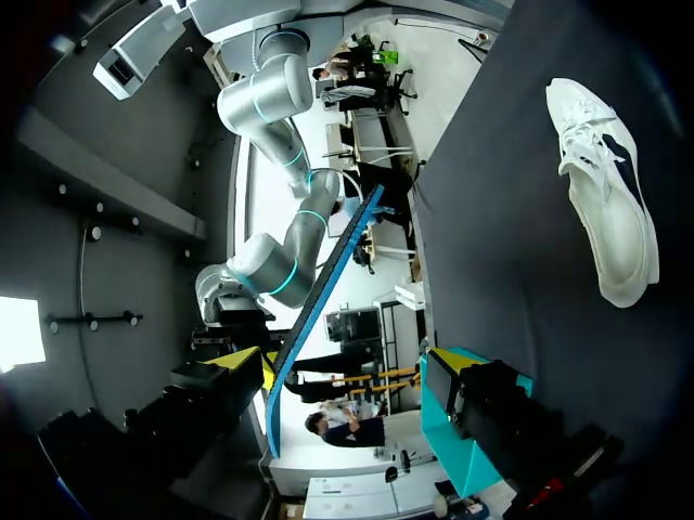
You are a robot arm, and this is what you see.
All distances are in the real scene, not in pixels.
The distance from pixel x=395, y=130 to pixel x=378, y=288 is 2.60 m.
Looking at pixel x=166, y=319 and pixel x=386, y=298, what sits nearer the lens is pixel x=166, y=319.
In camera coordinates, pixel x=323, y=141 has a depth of 3.47 m.
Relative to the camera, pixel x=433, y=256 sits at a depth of 0.83 m.
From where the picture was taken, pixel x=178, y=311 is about 2.40 m away.
